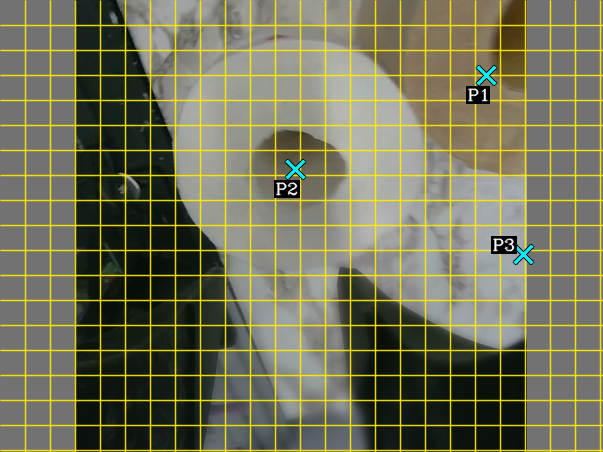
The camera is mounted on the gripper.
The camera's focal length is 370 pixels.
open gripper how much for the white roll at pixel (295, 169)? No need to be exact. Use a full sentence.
The white roll at pixel (295, 169) has a width of 10 cm.
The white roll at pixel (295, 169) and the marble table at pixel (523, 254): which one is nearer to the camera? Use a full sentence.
Between the white roll at pixel (295, 169) and the marble table at pixel (523, 254), the one that comes first in depth is the white roll.
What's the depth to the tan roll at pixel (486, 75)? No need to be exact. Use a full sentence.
The estimated depth of the tan roll at pixel (486, 75) from the camera is 15 cm.
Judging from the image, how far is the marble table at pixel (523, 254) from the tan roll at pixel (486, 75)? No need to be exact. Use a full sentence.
Measured point to point, the marble table at pixel (523, 254) and the tan roll at pixel (486, 75) are 24 cm apart.
